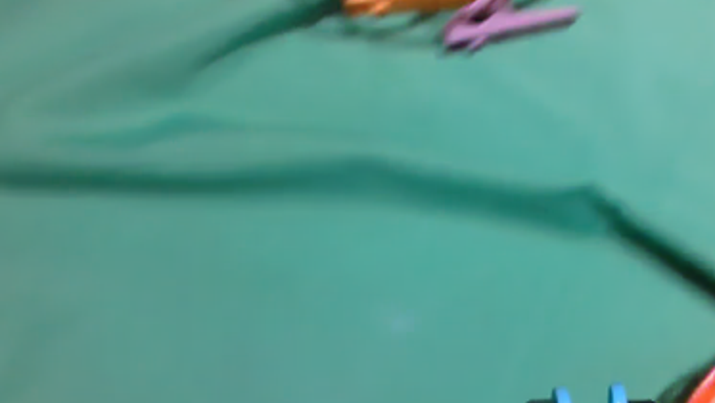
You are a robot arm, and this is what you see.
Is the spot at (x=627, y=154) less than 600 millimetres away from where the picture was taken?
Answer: Yes
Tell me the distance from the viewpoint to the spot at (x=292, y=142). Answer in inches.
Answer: Looks like 12.9 inches.
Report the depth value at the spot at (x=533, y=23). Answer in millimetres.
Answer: Estimated at 349 millimetres.
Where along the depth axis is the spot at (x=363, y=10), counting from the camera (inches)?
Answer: 13.9 inches or so.
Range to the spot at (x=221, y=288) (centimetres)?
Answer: Its depth is about 33.1 centimetres.
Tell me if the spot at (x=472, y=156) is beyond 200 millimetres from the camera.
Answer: Yes
